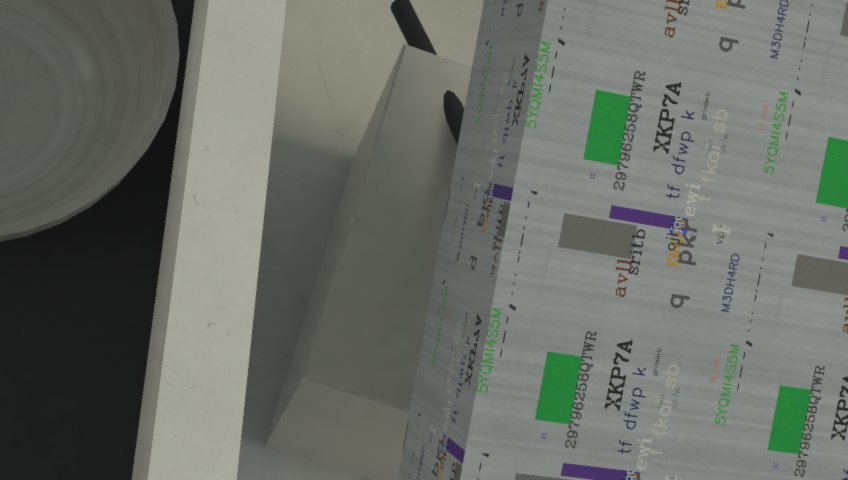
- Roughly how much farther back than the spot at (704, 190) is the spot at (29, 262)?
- 16.8 centimeters
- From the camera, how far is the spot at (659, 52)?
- 27.2 centimeters
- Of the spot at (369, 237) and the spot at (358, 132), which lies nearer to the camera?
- the spot at (369, 237)
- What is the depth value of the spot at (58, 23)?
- 46.8 centimeters
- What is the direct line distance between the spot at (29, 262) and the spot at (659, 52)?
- 24.5 centimeters
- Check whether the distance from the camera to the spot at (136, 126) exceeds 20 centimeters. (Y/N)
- Y
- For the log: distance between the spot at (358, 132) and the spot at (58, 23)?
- 10.5 centimeters
